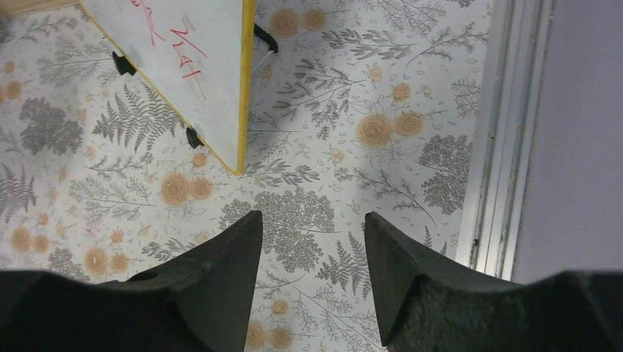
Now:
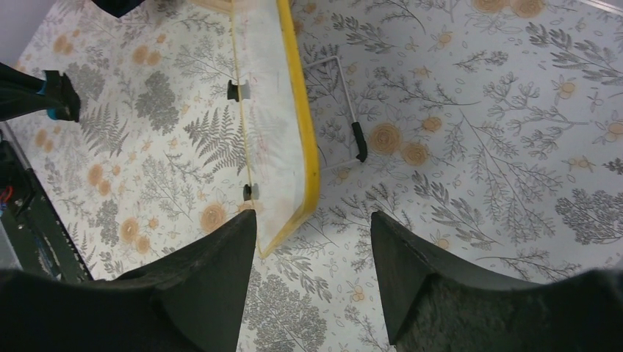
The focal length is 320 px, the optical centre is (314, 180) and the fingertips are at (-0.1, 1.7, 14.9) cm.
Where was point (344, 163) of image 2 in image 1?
[262, 61]
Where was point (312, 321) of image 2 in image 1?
[315, 204]
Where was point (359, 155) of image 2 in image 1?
[271, 48]
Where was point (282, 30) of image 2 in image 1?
out of view
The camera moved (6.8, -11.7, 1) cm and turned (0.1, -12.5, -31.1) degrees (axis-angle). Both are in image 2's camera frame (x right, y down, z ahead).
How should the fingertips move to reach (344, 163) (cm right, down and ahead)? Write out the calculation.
In image 1: (262, 61)
Lens distortion: small
Corrected for the turn = (262, 61) rotated by (-0.1, 12.5, 31.1) degrees = (398, 69)
Disparity in y = 69 - 163 = -94 px
Pixels from centre = 69 - 180 = -111 px
Depth = (focal length · move down - pixels from centre · move ahead) / disparity = (320 · (-11.7) - (-111) · 1) / (-94) = (-3744 - (-111)) / (-94) = -3633 / (-94) = 38.6 cm
Right of the camera = (x - centre x) · depth / focal length = (344 - 314) · 38.6 / 320 = 3.6 cm
Down from the camera = (y - centre y) · depth / focal length = (163 - 180) · 38.6 / 320 = -2.1 cm
From the fingertips = (right, down, depth) - fingertips = (3.6, -2.1, 38.6) - (-0.1, 1.7, 14.9) = (3.7, -3.8, 23.7) cm
Would the fingertips close on that exact spot? no
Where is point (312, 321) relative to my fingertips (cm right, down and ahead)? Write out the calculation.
In image 1: (315, 204)
Lens distortion: small
Corrected for the turn = (315, 204) rotated by (-0.1, 12.5, 31.1) degrees = (369, 221)
Disparity in y = 221 - 321 = -100 px
Pixels from centre = 221 - 180 = 41 px
Depth = (focal length · move down - pixels from centre · move ahead) / disparity = (320 · (-11.7) - 41 · 1) / (-100) = (-3744 - 41) / (-100) = -3785 / (-100) = 37.9 cm
Right of the camera ≈ -0.2 cm
Down from the camera ≈ 16.9 cm
From the fingertips = (right, down, depth) - fingertips = (-0.2, 16.9, 37.9) - (-0.1, 1.7, 14.9) = (-0.1, 15.2, 23.0) cm
Would the fingertips close on that exact spot? no
